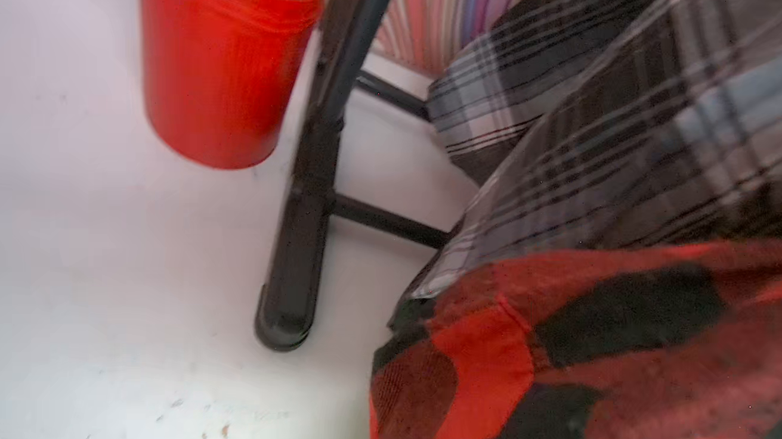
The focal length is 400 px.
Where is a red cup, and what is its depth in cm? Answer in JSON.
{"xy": [228, 29], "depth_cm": 23.5}
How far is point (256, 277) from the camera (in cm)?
31.4
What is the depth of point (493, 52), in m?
0.345
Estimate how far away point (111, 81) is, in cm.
32.0
